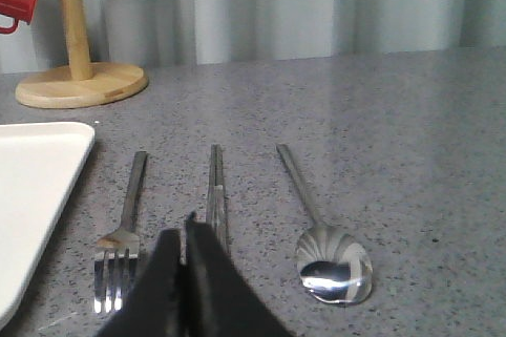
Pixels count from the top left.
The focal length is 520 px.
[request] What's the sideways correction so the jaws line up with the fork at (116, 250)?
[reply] The off-center distance of the fork at (116, 250) from the gripper centerline is 3.6 cm left.
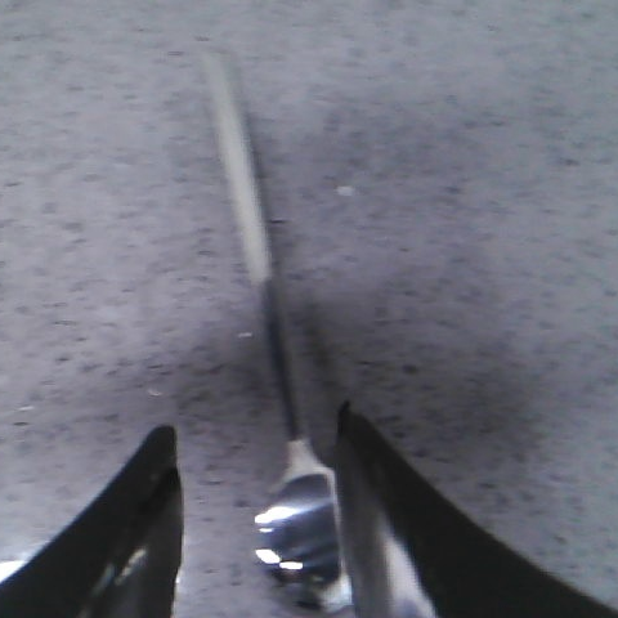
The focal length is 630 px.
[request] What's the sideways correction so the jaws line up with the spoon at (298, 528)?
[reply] The off-center distance of the spoon at (298, 528) from the gripper centerline is 1.2 cm right.
